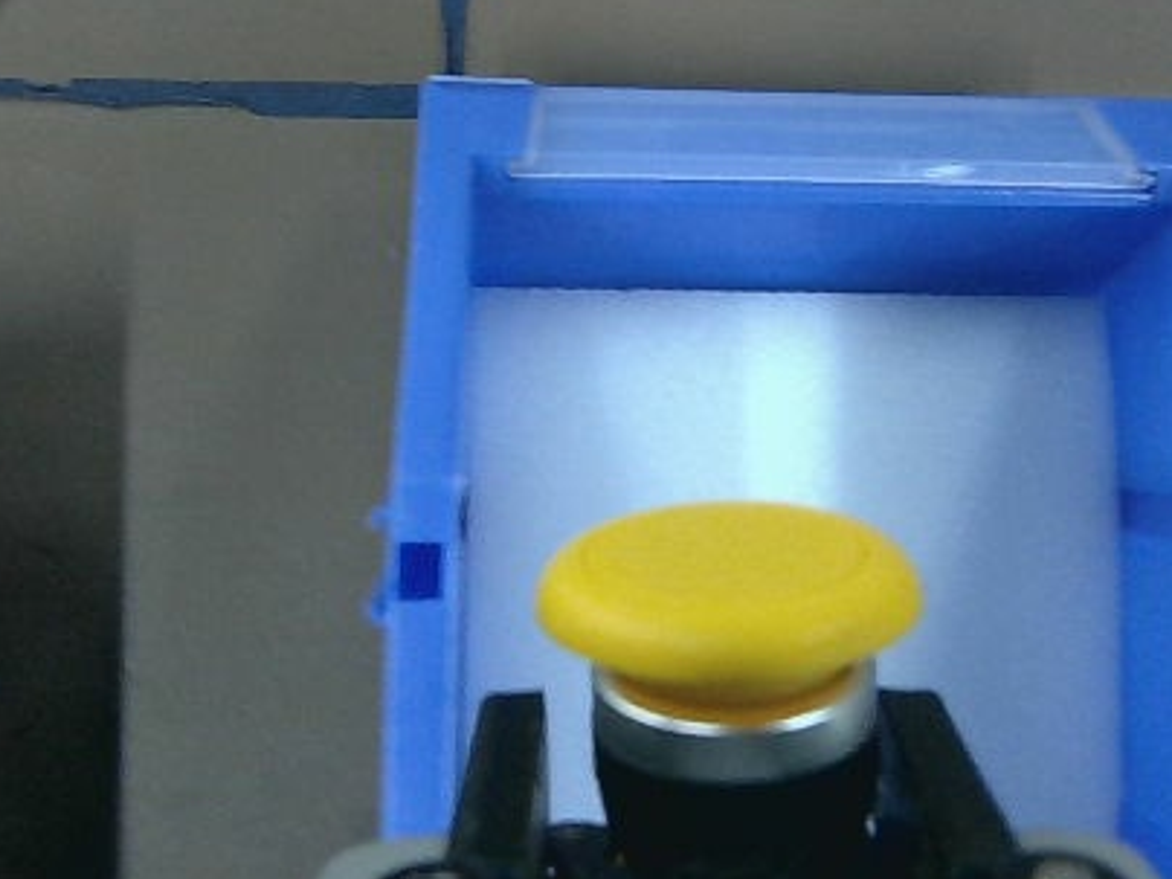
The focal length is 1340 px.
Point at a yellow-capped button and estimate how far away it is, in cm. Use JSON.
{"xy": [723, 607], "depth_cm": 13.4}
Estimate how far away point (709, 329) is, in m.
0.356
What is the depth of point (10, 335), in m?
0.364
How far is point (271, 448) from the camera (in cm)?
36.9
